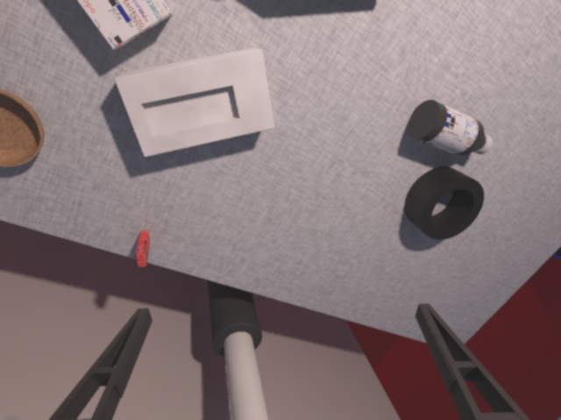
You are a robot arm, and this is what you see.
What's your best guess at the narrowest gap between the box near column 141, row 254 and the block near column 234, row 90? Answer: 12.6 centimetres
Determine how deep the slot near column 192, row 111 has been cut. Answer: 1.1 centimetres
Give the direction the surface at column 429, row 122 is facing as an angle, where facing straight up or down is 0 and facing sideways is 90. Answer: 90°
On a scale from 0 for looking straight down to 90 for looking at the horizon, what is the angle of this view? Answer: 32°
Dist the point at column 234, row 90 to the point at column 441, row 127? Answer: 27.9 centimetres
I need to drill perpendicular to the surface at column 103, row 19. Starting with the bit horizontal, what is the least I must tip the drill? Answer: 90°
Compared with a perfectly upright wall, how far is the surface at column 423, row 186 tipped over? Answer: 0°
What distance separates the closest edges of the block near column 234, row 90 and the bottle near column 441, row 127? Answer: 21.1 centimetres
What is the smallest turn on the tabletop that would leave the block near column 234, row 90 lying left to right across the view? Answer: 9°
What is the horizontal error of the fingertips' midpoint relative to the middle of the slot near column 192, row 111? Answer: 3.1 centimetres
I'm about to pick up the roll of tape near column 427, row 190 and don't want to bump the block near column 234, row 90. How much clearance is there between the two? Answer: 27.5 centimetres
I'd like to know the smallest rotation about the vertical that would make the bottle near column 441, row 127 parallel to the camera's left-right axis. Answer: 21°
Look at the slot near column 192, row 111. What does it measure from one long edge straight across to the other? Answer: 3.7 centimetres
